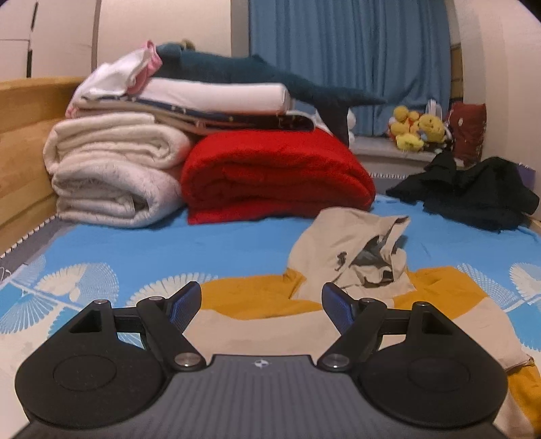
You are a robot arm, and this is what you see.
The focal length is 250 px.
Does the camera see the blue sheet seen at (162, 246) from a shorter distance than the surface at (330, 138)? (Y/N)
Y

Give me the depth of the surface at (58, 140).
Around 632 millimetres.

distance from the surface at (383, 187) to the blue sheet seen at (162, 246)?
About 894 millimetres apart.

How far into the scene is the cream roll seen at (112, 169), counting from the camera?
Looks like 610 millimetres.

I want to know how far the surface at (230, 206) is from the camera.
700 millimetres or so.

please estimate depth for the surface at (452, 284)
Looks like 400 millimetres.

